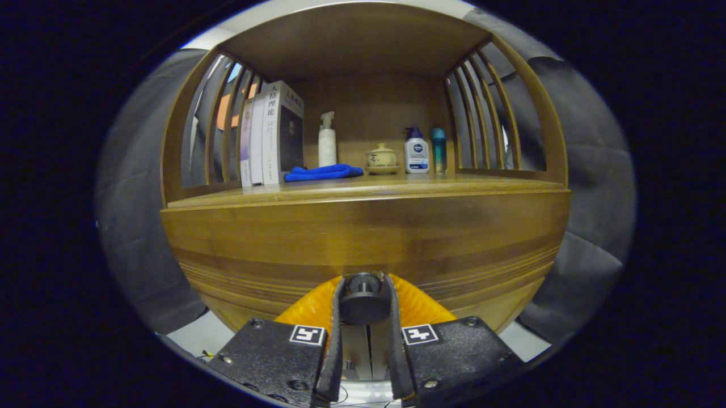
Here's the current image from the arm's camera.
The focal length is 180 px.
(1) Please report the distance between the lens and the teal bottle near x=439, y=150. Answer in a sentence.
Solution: From the viewpoint of this photo, the teal bottle near x=439, y=150 is 0.433 m away.
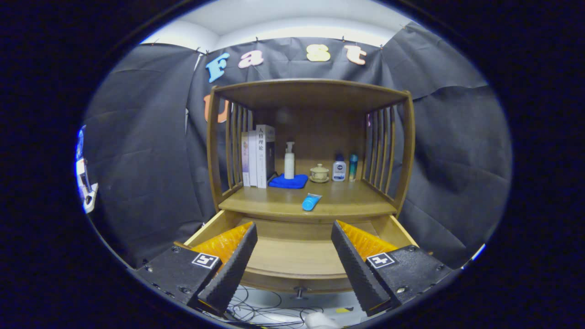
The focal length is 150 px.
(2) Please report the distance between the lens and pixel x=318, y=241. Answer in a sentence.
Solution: From the viewpoint of this photo, pixel x=318, y=241 is 0.372 m away.
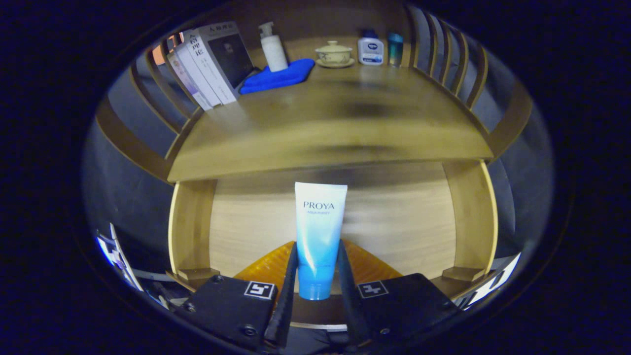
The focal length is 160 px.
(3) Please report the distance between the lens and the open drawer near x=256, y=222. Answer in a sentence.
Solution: From the viewpoint of this photo, the open drawer near x=256, y=222 is 0.240 m away.
